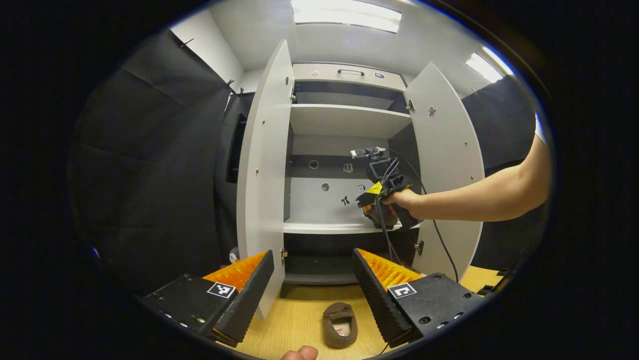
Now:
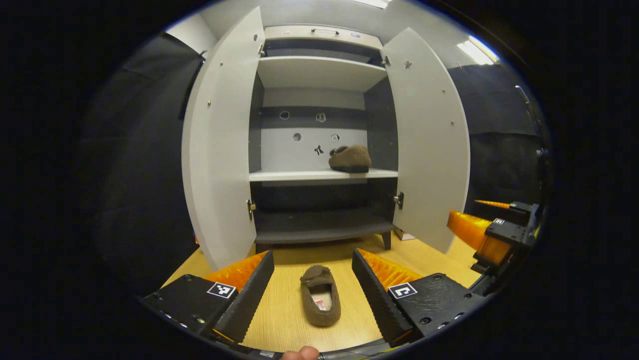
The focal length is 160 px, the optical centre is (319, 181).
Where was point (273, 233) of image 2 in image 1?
[300, 275]
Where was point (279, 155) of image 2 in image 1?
[308, 205]
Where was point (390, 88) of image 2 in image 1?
[415, 137]
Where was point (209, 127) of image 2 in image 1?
[254, 191]
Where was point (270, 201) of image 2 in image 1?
[298, 247]
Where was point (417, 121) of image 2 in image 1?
[439, 174]
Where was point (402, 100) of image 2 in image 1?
[426, 151]
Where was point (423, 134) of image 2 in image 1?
[445, 187]
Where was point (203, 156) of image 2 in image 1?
[250, 221]
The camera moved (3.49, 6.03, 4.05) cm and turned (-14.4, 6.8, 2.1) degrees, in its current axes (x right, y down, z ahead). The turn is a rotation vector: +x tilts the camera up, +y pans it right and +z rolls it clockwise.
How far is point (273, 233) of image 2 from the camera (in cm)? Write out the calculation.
Match in image 1: (300, 275)
Lens distortion: too large to triangulate
Depth by eye ≈ 44.8 cm
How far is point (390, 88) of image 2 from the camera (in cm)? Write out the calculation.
Match in image 1: (415, 137)
Lens distortion: too large to triangulate
Depth by eye ≈ 46.8 cm
